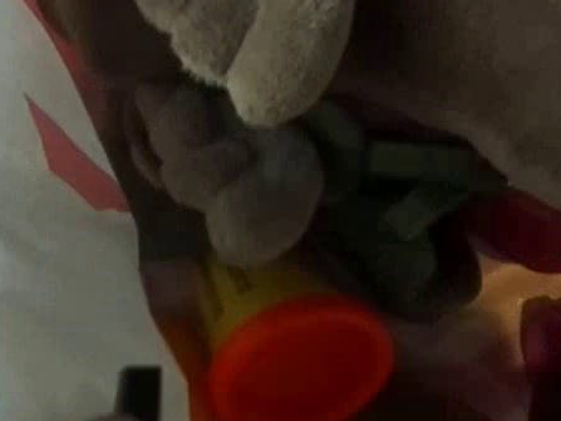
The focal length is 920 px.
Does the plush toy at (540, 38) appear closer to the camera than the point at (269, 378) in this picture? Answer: yes
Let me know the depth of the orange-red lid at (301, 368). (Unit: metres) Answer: 0.241 metres
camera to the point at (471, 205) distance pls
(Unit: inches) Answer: 10.5 inches
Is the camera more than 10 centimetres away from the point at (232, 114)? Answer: yes
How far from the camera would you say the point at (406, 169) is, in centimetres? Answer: 23.9 centimetres
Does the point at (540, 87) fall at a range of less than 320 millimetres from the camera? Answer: yes
